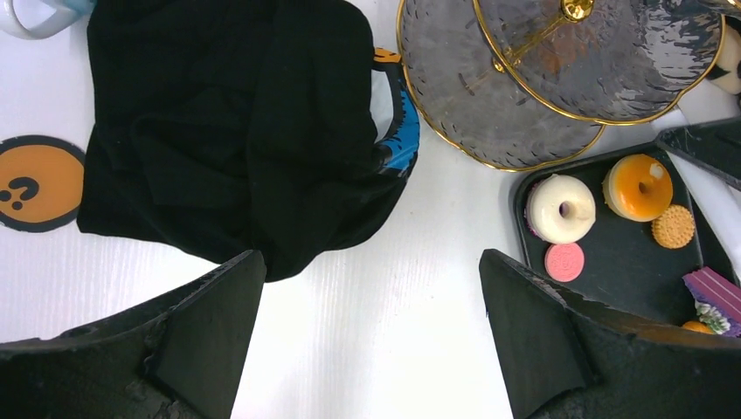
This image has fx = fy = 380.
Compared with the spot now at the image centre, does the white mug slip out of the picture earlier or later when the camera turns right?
earlier
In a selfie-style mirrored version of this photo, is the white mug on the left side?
no
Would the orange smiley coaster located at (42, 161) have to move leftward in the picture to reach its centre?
no
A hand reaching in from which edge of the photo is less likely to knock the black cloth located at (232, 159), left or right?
right
